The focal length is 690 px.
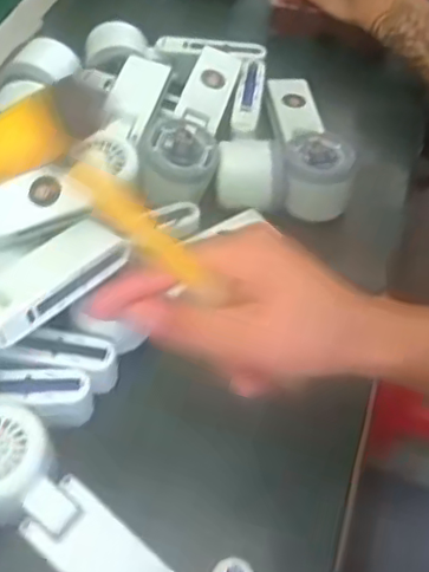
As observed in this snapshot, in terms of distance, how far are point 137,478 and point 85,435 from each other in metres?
0.045

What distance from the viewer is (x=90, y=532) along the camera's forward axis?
1.350 ft

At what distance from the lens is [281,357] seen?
0.359 m

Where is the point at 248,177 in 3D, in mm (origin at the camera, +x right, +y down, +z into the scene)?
(27, -86, 534)

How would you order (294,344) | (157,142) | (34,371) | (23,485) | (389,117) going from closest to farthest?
(294,344) < (23,485) < (34,371) < (157,142) < (389,117)

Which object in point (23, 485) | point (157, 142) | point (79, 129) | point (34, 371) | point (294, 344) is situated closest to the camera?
point (79, 129)

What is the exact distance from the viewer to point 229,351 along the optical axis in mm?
358

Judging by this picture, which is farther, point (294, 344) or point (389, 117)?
point (389, 117)

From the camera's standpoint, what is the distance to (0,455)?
416mm

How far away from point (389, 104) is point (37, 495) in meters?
0.479

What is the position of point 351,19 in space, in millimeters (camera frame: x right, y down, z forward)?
(135, -262, 642)

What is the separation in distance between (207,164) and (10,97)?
193mm

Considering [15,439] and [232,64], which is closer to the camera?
[15,439]

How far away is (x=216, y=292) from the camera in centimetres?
35.5

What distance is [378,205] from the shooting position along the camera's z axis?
0.574 m

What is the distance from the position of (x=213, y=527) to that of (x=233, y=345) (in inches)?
6.95

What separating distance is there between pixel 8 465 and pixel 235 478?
15.4 cm

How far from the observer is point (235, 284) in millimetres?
357

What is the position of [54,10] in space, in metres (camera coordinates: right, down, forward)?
(-0.184, -0.319, 0.773)

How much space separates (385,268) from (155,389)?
210 mm

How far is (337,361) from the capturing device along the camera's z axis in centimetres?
36.5

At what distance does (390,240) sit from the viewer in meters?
0.562

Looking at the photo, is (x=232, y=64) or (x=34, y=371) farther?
(x=232, y=64)
